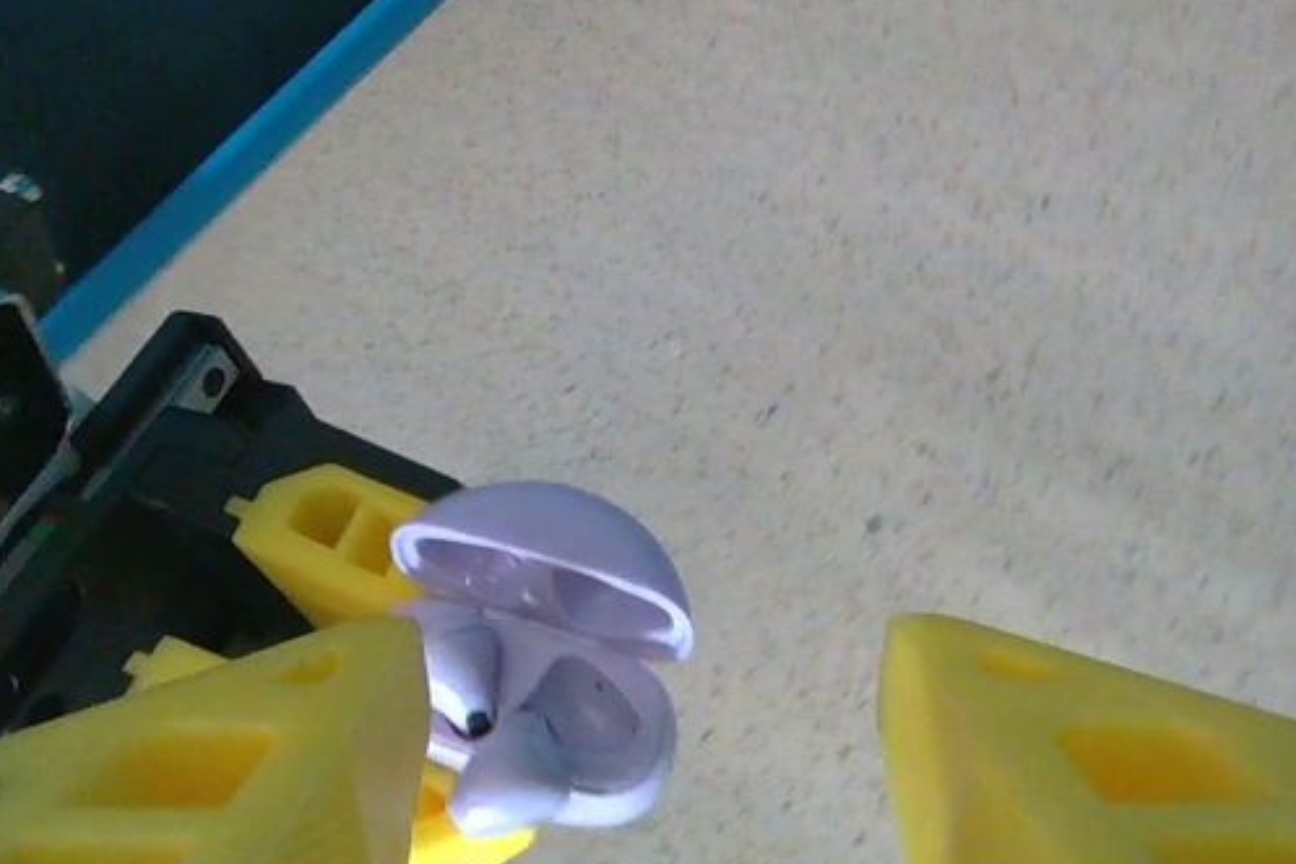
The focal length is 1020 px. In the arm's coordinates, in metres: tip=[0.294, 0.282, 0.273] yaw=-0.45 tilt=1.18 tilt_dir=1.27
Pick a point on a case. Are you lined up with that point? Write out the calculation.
Case: at (584, 719)
Spot straight below the gripper: below the picture
Gap right in the picture ~ -0.029 m
Gap up in the picture ~ 0.012 m
Picture right, in the arm's axes = (cos(yaw), sin(yaw)) = (cos(-0.45), sin(-0.45)) = (0.900, -0.435)
Picture up, in the arm's axes = (-sin(yaw), cos(yaw)) = (0.435, 0.900)
Move = gap right * picture right + gap up * picture up = -0.029 * (0.900, -0.435) + 0.012 * (0.435, 0.900) = (-0.021, 0.023) m
Target = tip + move = (0.294, 0.282) + (-0.021, 0.023) = (0.273, 0.305) m
Length of the move = sqrt((-0.021)**2 + 0.023**2) = 0.031 m
Lined up (within 0.02 m)? 0.031 >= 0.02, so no
